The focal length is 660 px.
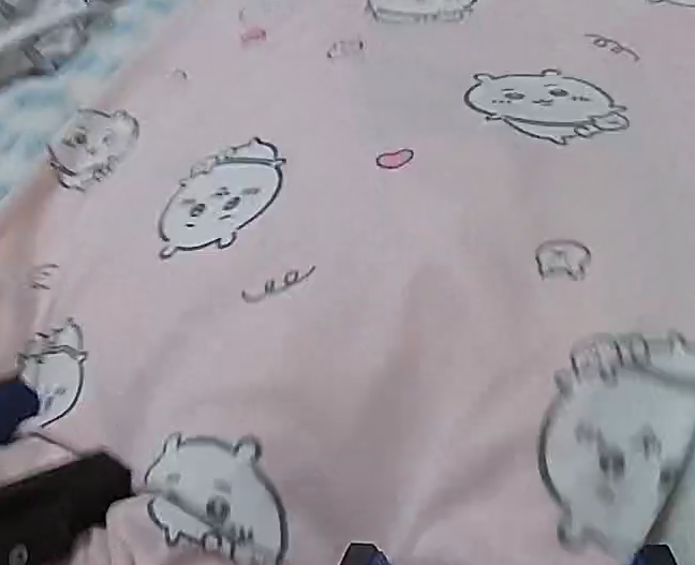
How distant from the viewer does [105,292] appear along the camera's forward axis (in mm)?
179

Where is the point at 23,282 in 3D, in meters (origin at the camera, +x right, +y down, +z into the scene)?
(-0.105, -0.004, 0.194)

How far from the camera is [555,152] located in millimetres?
159

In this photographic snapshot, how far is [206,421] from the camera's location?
0.137 meters

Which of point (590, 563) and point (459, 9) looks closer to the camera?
point (590, 563)

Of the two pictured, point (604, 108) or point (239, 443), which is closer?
point (239, 443)

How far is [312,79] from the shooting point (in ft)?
0.702

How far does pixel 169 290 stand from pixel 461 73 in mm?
106

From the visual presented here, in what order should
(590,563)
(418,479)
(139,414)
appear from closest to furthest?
(590,563)
(418,479)
(139,414)

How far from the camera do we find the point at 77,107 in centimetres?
26.9

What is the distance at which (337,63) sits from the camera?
21.7 cm

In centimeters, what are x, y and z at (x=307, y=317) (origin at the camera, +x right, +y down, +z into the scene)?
(-0.9, 0.8, 14.4)

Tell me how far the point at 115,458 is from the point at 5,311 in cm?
7.6

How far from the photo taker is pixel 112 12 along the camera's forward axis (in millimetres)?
330

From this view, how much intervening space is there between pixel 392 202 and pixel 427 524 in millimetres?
80

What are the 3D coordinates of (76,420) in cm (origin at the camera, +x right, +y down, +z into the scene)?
(-7.0, 3.2, 15.6)

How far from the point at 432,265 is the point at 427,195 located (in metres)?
0.023

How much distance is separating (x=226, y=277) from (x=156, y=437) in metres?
0.043

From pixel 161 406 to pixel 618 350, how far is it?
0.100m

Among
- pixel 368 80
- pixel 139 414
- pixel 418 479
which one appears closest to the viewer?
pixel 418 479

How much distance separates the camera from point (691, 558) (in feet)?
0.278

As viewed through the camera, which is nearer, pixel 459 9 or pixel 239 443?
pixel 239 443

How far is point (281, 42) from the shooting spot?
0.244m
